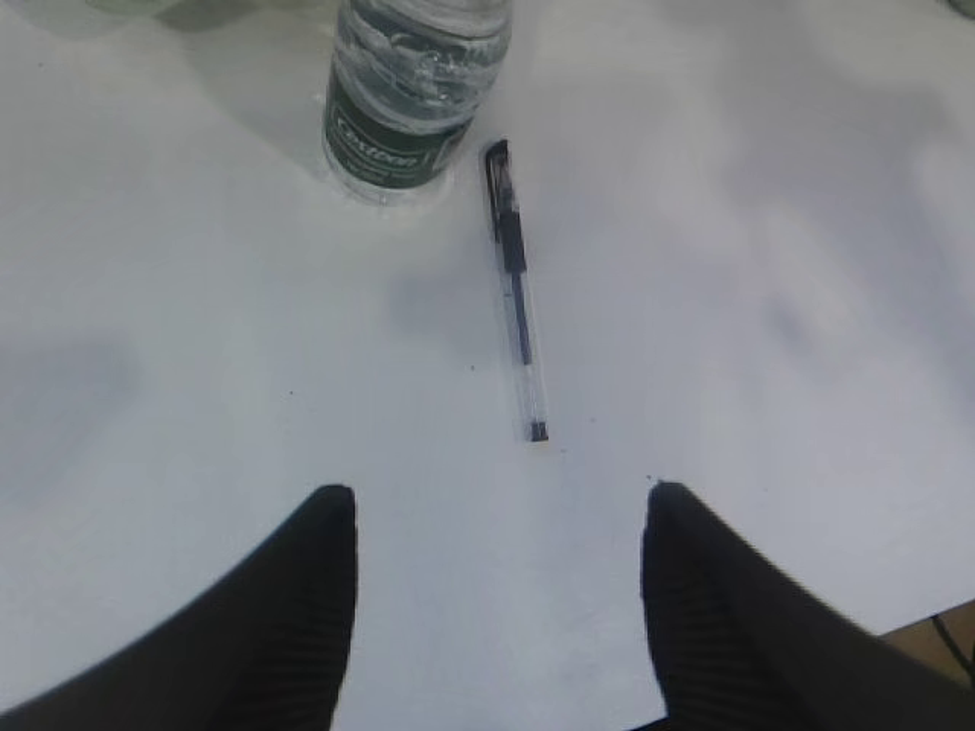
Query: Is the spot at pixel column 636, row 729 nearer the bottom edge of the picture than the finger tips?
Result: Yes
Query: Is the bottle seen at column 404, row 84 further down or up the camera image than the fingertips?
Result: Up
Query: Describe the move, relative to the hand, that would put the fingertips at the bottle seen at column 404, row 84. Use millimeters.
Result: Left by 32mm, up by 62mm and forward by 176mm
